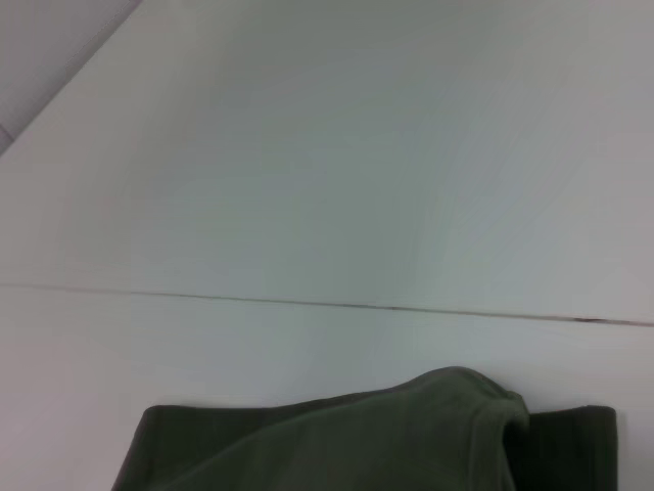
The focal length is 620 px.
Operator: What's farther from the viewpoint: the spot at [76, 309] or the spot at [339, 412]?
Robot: spot at [76, 309]
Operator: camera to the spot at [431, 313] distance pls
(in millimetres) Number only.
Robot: 376
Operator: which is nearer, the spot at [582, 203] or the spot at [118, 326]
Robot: spot at [582, 203]
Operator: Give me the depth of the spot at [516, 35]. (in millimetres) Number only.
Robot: 550
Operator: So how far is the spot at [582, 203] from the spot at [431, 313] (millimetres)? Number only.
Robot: 120
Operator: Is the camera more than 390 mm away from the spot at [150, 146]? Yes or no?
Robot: yes
